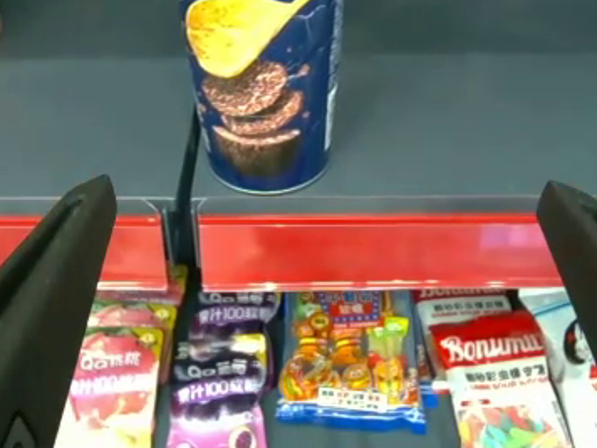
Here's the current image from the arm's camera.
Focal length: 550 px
<question>how far is the point at (530, 197) from the navy can seen at (255, 62) in real life
1. 305 mm
2. 215 mm
3. 152 mm</question>
<answer>3</answer>
<question>The navy can seen at (255, 62) is how far from the camera?
1. 368 mm
2. 226 mm</question>
<answer>2</answer>
<question>What is the distance between the camera and the point at (153, 180)?
1. 626 mm
2. 291 mm</question>
<answer>2</answer>
<question>What's the distance from my viewpoint to the point at (160, 415)?
1. 311 mm
2. 222 mm
3. 615 mm
4. 437 mm</question>
<answer>3</answer>
<question>What's the camera depth reading for the point at (158, 143)?
1. 153 mm
2. 311 mm</question>
<answer>2</answer>
<question>What distance separates the point at (160, 415) from the point at (287, 197)?
1. 438 mm
2. 252 mm</question>
<answer>1</answer>
